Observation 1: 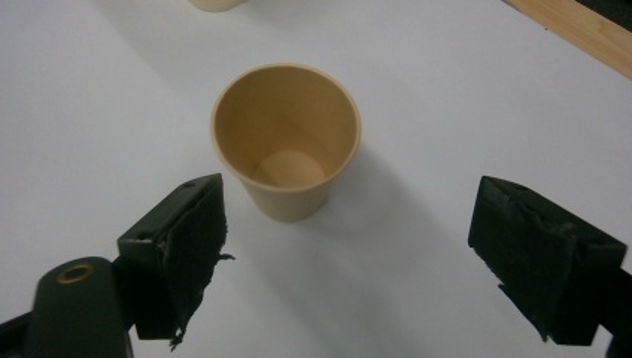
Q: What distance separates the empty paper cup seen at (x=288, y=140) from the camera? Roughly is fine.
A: 229 millimetres
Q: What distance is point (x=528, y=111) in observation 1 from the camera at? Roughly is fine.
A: 269 millimetres
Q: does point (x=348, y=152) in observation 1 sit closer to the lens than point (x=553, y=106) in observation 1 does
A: yes
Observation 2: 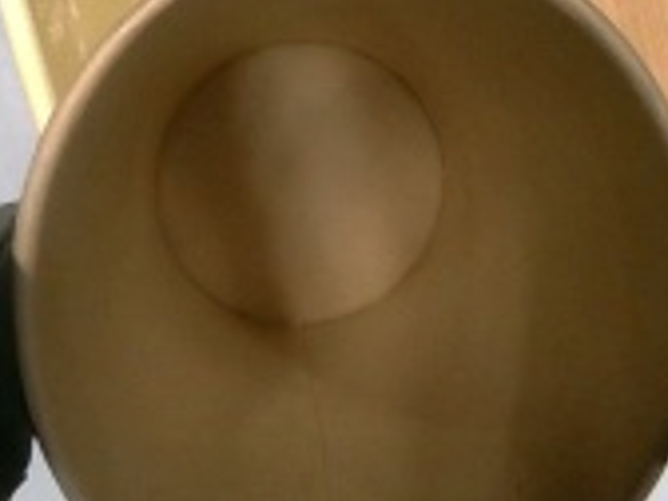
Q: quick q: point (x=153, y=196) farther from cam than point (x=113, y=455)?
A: yes
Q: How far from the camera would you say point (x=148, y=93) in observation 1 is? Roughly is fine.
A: 258 millimetres
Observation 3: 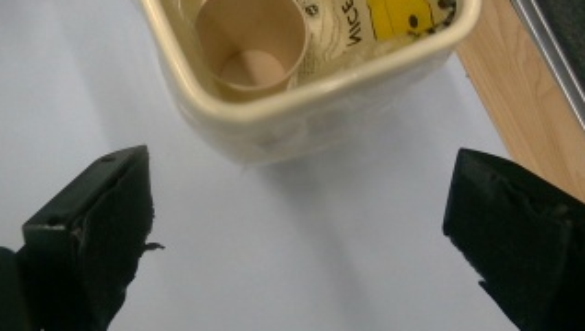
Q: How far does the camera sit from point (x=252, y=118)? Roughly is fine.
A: 176 millimetres
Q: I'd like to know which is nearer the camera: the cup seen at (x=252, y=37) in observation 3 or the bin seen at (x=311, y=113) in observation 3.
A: the bin
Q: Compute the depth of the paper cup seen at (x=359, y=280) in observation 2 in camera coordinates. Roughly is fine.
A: 172 millimetres
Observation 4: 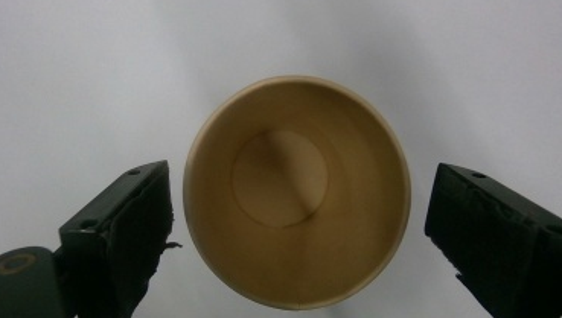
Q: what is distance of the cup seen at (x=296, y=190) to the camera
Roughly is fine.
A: 180 millimetres
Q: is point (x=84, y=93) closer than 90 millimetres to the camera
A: no
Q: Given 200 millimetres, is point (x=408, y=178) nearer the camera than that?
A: yes
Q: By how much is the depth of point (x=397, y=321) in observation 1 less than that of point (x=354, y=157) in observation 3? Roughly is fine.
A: 137 millimetres
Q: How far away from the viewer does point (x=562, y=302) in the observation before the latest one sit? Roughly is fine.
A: 72 millimetres
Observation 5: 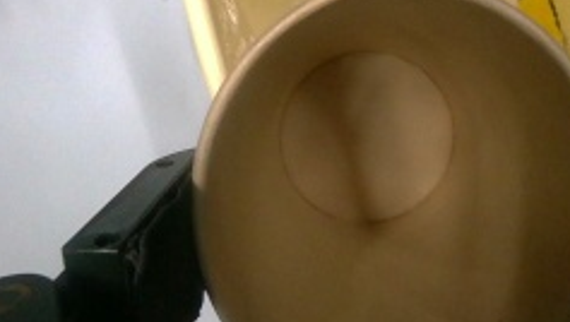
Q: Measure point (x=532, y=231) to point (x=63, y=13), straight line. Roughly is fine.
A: 297 millimetres
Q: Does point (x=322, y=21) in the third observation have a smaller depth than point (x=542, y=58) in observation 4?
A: no
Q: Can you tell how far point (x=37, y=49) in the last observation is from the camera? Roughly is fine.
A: 321 millimetres
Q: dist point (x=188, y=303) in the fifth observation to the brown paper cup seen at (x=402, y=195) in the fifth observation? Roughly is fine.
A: 97 millimetres
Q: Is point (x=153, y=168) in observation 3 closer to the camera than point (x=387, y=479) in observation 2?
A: no
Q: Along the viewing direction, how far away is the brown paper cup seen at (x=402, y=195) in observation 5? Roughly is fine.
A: 166 millimetres
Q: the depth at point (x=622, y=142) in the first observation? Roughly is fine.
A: 262 millimetres
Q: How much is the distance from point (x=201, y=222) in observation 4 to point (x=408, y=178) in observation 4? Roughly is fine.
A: 59 millimetres
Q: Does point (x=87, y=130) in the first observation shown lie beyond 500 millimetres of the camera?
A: no
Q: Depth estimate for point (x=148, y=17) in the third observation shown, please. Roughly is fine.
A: 181 millimetres
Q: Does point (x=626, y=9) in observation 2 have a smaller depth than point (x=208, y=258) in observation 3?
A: no
